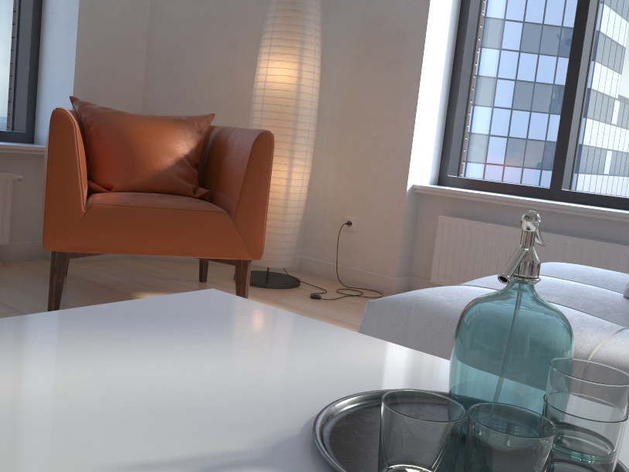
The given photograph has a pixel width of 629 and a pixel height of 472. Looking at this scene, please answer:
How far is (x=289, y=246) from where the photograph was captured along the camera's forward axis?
11.7 feet

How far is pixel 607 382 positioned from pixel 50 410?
0.58 meters

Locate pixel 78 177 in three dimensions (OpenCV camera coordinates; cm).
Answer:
(-88, -22, 252)

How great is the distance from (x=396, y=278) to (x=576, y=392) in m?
3.02

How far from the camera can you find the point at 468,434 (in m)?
0.63

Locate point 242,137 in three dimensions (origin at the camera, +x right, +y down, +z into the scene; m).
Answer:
(-0.31, -0.42, 2.89)

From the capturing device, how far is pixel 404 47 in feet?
11.8

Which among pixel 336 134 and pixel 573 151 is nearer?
pixel 573 151

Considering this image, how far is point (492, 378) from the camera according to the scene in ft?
2.42

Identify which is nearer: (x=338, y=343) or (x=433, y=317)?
(x=338, y=343)

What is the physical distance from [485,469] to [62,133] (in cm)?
223

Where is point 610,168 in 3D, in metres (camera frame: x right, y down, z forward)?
(1.47, -0.34, 3.46)

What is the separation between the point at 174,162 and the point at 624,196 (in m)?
2.19

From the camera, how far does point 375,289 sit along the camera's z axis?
3749 mm

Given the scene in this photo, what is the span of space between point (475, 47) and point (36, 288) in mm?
2636

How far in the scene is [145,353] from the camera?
0.95m

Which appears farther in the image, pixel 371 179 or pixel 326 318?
pixel 371 179

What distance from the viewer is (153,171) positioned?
288 centimetres

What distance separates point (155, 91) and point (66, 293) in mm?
1383

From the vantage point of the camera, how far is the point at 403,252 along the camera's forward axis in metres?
3.71

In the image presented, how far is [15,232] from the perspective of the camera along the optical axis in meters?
3.49

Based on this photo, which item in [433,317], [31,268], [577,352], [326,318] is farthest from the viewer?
[31,268]

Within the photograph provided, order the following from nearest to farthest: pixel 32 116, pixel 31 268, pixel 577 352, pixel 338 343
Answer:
pixel 338 343 < pixel 577 352 < pixel 31 268 < pixel 32 116
